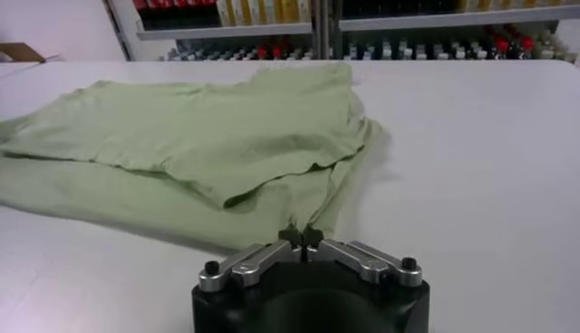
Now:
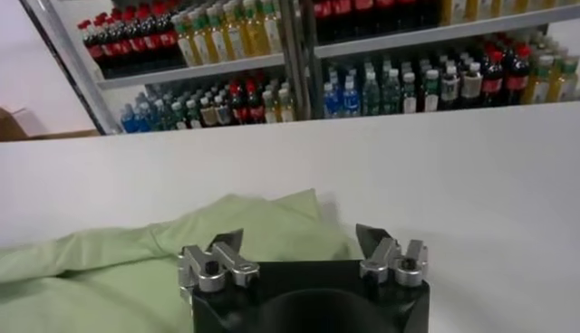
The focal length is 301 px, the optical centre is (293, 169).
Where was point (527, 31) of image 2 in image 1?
[536, 28]
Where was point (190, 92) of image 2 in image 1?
[220, 52]
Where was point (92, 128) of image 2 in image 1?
hidden
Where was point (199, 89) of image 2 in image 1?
[228, 50]
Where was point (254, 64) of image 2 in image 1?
[283, 30]
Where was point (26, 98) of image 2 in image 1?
[61, 45]
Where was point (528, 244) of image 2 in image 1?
[471, 125]
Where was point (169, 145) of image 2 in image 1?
[219, 69]
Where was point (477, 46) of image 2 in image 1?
[487, 37]
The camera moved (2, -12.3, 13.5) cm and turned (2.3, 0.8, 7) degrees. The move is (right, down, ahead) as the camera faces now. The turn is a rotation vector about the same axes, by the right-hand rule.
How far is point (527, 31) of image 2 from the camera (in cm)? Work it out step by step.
Match in image 1: (536, 28)
Lens distortion: small
With the camera's turn undone = (536, 28) rotated by (-2.3, -0.8, -7) degrees = (507, 17)
Shift in x = 507 − 527 = -20 px
Pixels from centre = 507 − 293 = 214 px
Depth = (focal length × move right − pixels from centre × move ahead) ÷ shift = (301 × 2 − 214 × 13.5) ÷ (-20) = (602 − 2889) ÷ (-20) = -2287 ÷ (-20) = 114.3 cm
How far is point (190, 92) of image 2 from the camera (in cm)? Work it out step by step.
Match in image 1: (220, 52)
Lens distortion: small
With the camera's turn undone = (220, 52) rotated by (-2.3, -0.8, -7) degrees = (204, 75)
Shift in y = 75 − 92 = -17 px
Pixels from centre = 75 − 169 = -94 px
Depth = (focal length × move down − pixels from centre × move ahead) ÷ shift = (301 × (-12.3) − (-94) × 13.5) ÷ (-17) = (-3702.3 − (-1269)) ÷ (-17) = -2433.3 ÷ (-17) = 143.1 cm
